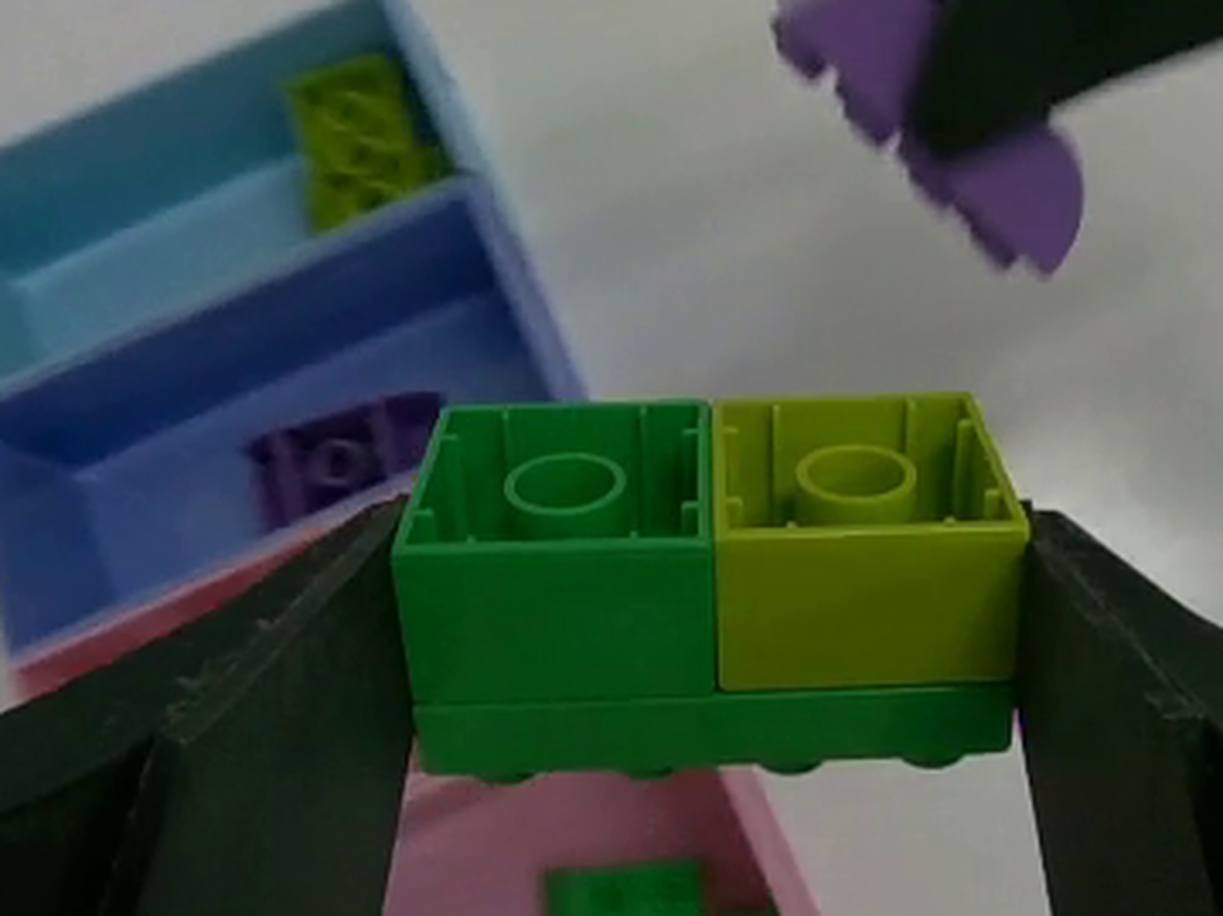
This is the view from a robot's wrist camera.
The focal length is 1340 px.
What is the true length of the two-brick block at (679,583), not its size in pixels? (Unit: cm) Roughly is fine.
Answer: 6 centimeters.
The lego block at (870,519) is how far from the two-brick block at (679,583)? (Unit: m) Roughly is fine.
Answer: 0.02 meters.
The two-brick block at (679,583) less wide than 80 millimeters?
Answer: Yes.
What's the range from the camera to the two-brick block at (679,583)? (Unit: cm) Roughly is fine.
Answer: 13 centimeters.
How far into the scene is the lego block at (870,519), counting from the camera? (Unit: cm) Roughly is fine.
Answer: 14 centimeters.
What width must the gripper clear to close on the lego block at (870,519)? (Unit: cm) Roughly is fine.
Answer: 3 centimeters.
